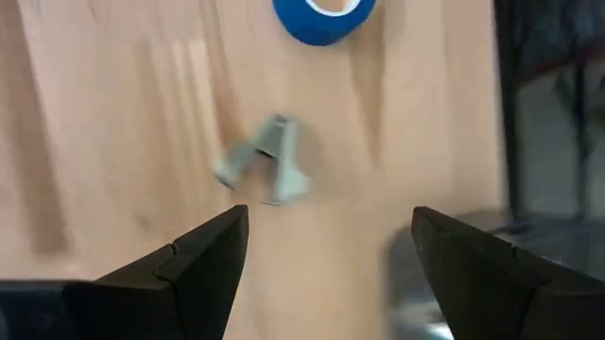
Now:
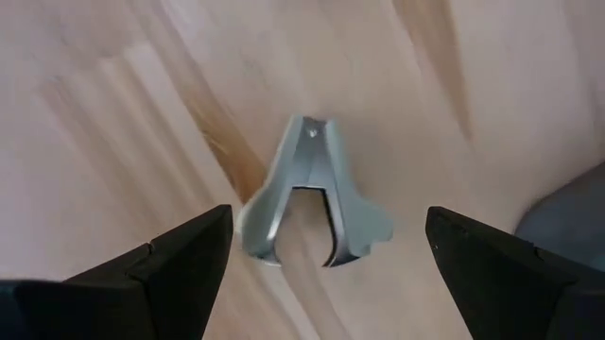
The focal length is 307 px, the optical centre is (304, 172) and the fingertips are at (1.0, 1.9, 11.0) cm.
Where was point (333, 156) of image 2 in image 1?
[286, 142]
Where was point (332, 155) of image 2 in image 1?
[286, 141]
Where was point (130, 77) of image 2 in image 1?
[186, 56]
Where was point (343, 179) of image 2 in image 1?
[288, 157]
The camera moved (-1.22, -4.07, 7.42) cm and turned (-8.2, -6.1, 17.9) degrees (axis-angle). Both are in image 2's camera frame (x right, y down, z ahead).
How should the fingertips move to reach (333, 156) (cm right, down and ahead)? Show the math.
Same point in image 1: (286, 142)
Lens distortion: small
Corrected for the turn = (286, 142) rotated by (8.2, 6.1, -17.9) degrees = (303, 100)
Parallax in y = 100 − 156 = -56 px
Pixels from centre = 100 − 172 = -72 px
Depth = (focal length × move down − pixels from centre × move ahead) ÷ parallax = (307 × (-4.07) − (-72) × 7.42) ÷ (-56) = (-1249.49 − (-534.24)) ÷ (-56) = -715.25 ÷ (-56) = 12.8 cm
Right of the camera = (x − centre x) × depth ÷ focal length = (333 − 304) × 12.8 ÷ 307 = 1.2 cm
Down from the camera = (y − centre y) × depth ÷ focal length = (156 − 172) × 12.8 ÷ 307 = -0.7 cm
From the fingertips = (right, down, depth) − fingertips = (1.2, -0.7, 12.8) − (1.0, 1.9, 11.0) = (0.2, -2.6, 1.8) cm
Would the fingertips close on that exact spot? no
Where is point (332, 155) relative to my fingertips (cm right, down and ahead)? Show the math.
Same point in image 1: (286, 141)
Lens distortion: small
Corrected for the turn = (286, 141) rotated by (8.2, 6.1, -17.9) degrees = (302, 99)
Parallax in y = 99 − 155 = -56 px
Pixels from centre = 99 − 172 = -73 px
Depth = (focal length × move down − pixels from centre × move ahead) ÷ parallax = (307 × (-4.07) − (-73) × 7.42) ÷ (-56) = (-1249.49 − (-541.66)) ÷ (-56) = -707.83 ÷ (-56) = 12.6 cm
Right of the camera = (x − centre x) × depth ÷ focal length = (332 − 304) × 12.6 ÷ 307 = 1.1 cm
Down from the camera = (y − centre y) × depth ÷ focal length = (155 − 172) × 12.6 ÷ 307 = -0.7 cm
From the fingertips = (right, down, depth) − fingertips = (1.1, -0.7, 12.6) − (1.0, 1.9, 11.0) = (0.1, -2.6, 1.6) cm
Would the fingertips close on that exact spot? no
